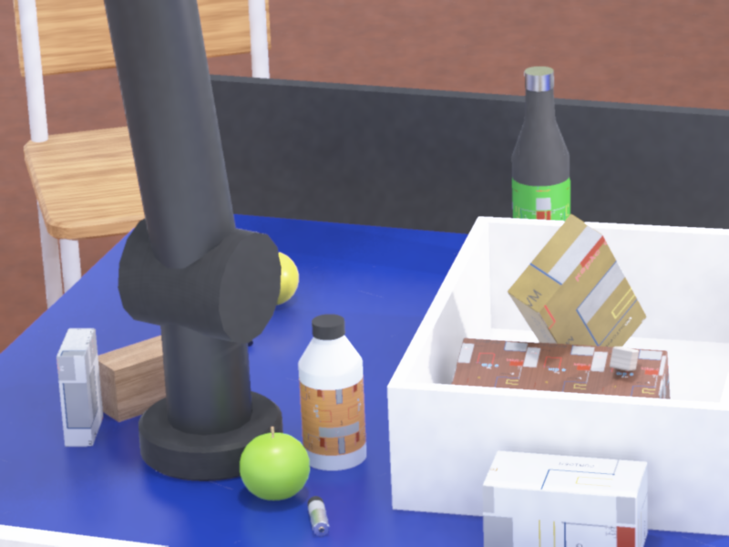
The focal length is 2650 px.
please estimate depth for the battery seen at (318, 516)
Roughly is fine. about 2.3 meters
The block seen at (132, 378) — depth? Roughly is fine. about 2.5 meters
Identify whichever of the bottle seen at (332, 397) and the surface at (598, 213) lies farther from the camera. the surface at (598, 213)
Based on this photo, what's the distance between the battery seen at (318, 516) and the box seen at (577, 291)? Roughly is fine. about 0.3 meters
